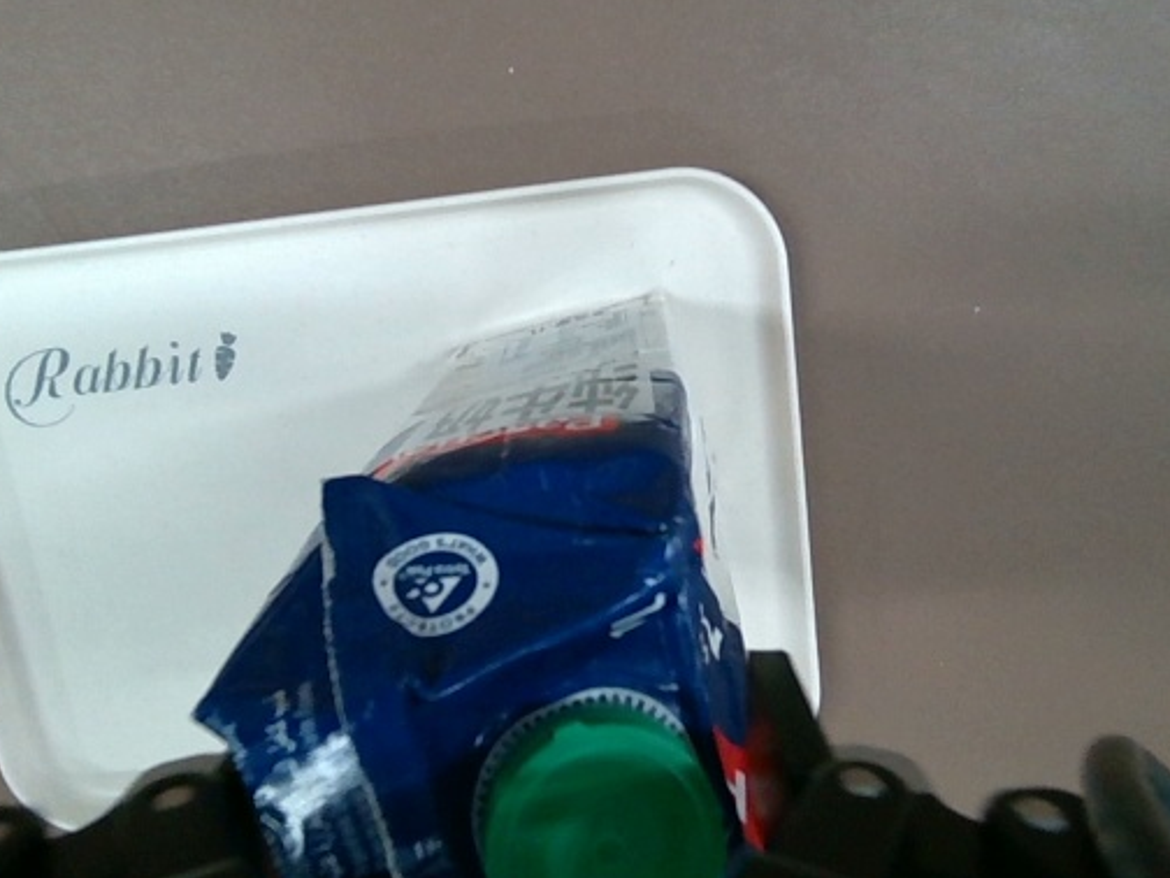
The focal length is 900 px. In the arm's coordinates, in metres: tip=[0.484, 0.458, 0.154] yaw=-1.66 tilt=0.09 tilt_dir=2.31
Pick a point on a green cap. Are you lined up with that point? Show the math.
Green cap: pixel (604, 818)
Spot straight below the gripper: (593, 449)
Error right in the image ≈ 0.014 m
Error up in the image ≈ 0.013 m, ignoring height (the point only appears below the landing spot because of the viewpoint)
Image right, in the arm's axes = (cos(yaw), sin(yaw)) = (cos(-1.66), sin(-1.66)) = (-0.089, -0.996)
Image up, in the arm's axes = (-sin(yaw), cos(yaw)) = (0.996, -0.089)
Move = error right × image right + error up × image up = 0.014 × (-0.089, -0.996) + 0.013 × (0.996, -0.089) = (0.012, -0.015) m
Goal = tip + move = (0.484, 0.458) + (0.012, -0.015) = (0.496, 0.443) m
Distance to move = √(0.012² + (-0.015)²) = 0.019 m
Lined up (within 0.02 m)? 0.019 < 0.02, so yes
